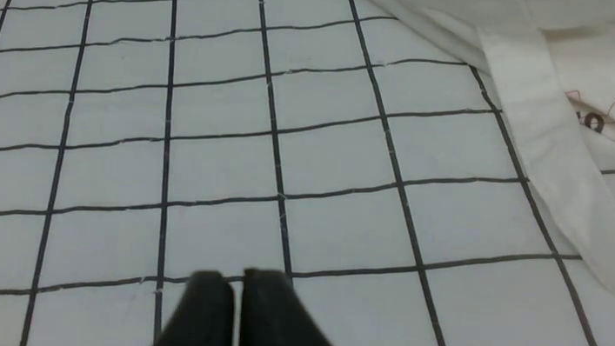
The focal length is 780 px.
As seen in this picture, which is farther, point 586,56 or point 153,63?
point 153,63

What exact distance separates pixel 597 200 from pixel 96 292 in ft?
0.584

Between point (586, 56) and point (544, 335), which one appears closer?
point (544, 335)

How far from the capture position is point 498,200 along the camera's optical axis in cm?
31.1

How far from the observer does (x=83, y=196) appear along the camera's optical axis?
1.021 ft

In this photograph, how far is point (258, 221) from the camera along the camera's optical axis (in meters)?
0.304

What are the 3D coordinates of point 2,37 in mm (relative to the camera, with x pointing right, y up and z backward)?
(-157, 70, -388)

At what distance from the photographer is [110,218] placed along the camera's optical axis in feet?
0.995

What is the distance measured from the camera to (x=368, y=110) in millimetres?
347

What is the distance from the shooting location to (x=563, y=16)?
1.010ft

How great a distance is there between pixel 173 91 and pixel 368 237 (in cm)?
12.1

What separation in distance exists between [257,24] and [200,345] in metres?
0.318

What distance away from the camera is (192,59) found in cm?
37.5

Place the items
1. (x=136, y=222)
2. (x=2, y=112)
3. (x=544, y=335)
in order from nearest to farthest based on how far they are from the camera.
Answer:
(x=544, y=335) → (x=136, y=222) → (x=2, y=112)

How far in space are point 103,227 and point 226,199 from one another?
0.162ft

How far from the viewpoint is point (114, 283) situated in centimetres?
28.1

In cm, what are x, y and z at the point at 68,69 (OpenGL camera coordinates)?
(-11.6, 5.0, -37.0)

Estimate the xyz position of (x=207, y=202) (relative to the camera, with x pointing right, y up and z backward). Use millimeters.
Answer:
(-40, -12, -310)

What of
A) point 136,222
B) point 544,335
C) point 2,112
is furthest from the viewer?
point 2,112

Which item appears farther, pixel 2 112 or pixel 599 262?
pixel 2 112

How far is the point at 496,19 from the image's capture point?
32.3cm

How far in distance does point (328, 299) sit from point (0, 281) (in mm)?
120
